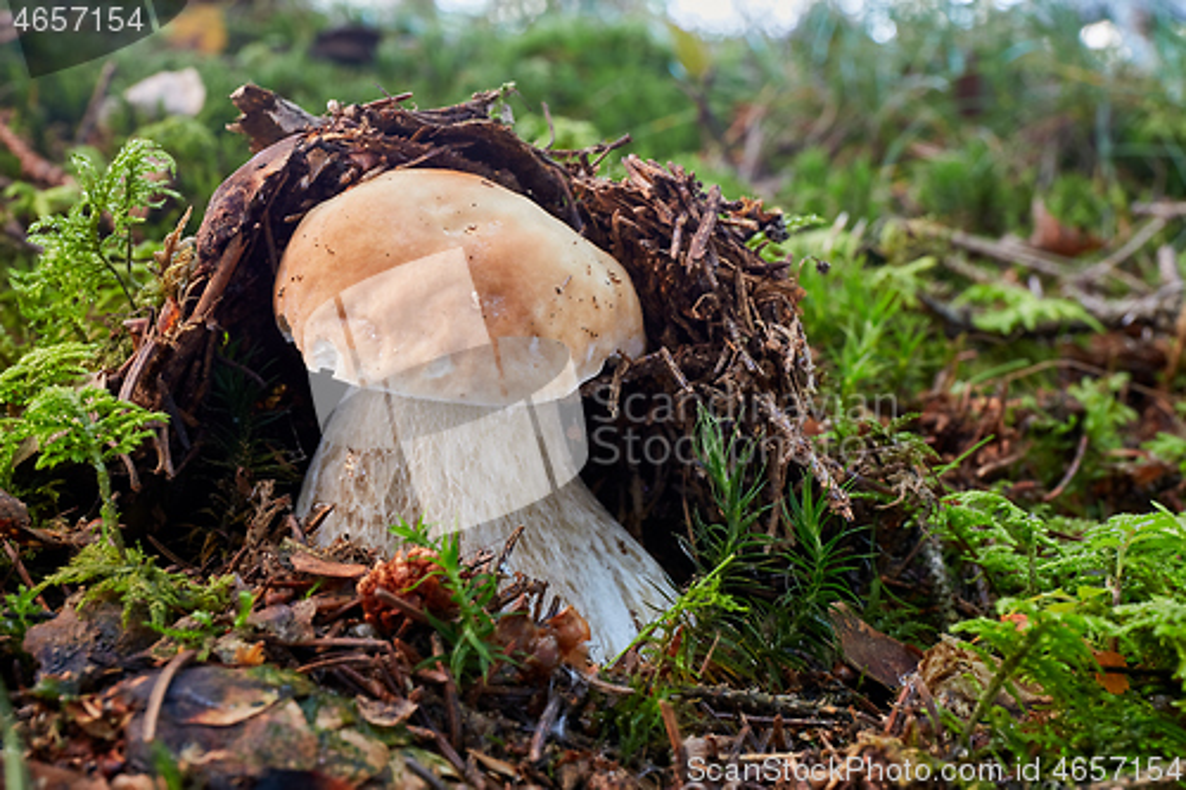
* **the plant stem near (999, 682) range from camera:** 0.159 meters
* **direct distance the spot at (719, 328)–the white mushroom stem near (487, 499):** 0.064 meters
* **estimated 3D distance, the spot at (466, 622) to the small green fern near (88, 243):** 0.121 meters
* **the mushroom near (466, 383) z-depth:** 0.173 meters
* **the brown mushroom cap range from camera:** 0.174 meters
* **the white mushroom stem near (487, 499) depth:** 0.197 meters
